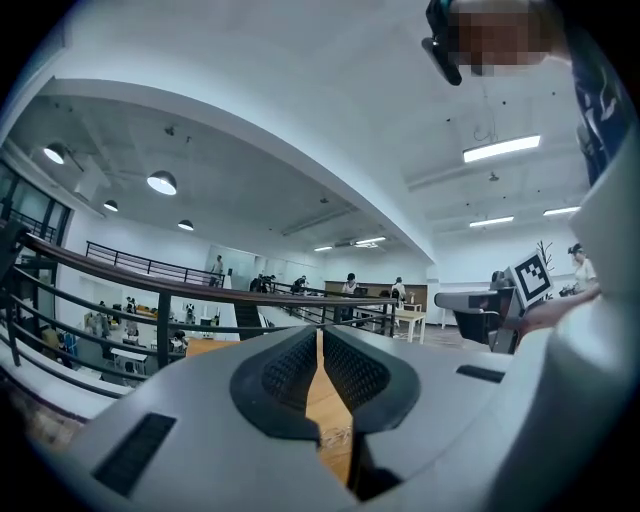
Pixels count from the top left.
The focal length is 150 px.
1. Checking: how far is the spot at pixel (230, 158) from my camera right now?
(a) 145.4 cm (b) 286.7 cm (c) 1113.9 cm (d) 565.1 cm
b
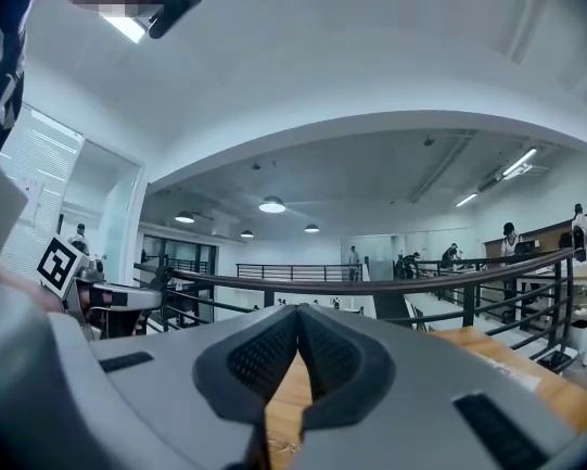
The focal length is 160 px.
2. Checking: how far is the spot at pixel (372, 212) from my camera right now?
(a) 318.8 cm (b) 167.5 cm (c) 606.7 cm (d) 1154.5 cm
c
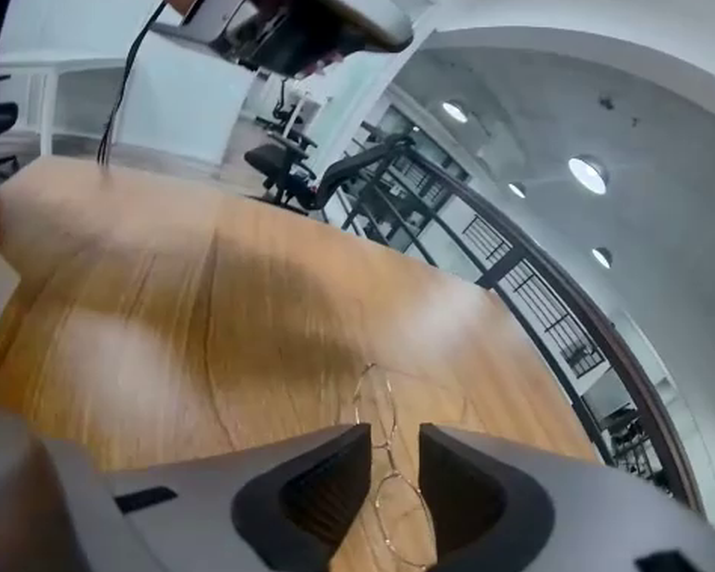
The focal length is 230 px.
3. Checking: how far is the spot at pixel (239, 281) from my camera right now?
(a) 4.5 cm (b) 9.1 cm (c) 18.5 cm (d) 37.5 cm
c
